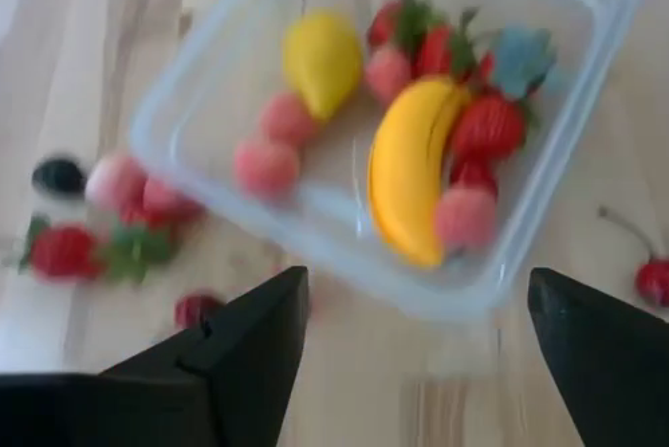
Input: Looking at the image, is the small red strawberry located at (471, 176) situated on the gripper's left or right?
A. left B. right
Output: B
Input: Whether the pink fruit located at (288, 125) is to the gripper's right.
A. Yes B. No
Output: B
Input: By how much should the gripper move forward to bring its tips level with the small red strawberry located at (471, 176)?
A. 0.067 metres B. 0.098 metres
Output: B
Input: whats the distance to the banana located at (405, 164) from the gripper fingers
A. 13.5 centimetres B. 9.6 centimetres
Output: B
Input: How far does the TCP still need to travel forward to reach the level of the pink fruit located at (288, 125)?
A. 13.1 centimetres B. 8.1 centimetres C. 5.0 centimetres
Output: A
